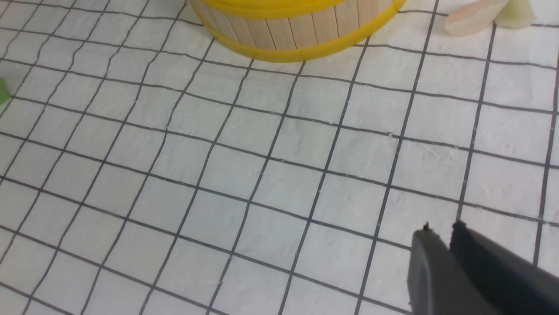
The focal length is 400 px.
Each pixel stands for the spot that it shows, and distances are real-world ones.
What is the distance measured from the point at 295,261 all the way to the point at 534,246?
15.2cm

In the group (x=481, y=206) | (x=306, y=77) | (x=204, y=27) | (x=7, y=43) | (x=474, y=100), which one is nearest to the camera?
(x=481, y=206)

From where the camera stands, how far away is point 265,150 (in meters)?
0.317

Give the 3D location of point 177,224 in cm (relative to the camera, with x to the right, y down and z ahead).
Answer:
(-8.6, 4.6, 30.7)

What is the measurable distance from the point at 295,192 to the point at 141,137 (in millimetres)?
151

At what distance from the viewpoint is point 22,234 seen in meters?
0.335

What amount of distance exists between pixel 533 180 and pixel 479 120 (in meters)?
0.055

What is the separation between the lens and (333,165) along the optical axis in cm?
29.9

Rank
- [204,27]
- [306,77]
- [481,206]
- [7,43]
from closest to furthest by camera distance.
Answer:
1. [481,206]
2. [306,77]
3. [204,27]
4. [7,43]

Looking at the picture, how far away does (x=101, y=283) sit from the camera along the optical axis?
300mm

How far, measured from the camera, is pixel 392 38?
335mm

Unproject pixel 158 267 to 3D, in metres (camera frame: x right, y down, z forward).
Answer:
(-0.096, 0.076, 0.296)

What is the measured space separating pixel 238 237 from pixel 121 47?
24.0 centimetres

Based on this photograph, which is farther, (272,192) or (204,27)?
(204,27)

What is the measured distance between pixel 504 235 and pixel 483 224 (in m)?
0.013

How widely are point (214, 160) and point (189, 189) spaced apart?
30 millimetres

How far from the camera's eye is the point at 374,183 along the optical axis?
28.6 centimetres

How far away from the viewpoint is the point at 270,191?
30.1 cm

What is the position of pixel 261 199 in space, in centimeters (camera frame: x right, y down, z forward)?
(-2.0, 2.6, 30.0)

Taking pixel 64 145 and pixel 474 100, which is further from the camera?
pixel 64 145

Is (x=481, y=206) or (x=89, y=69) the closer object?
(x=481, y=206)

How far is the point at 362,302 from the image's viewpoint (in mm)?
255

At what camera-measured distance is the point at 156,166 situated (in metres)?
0.333
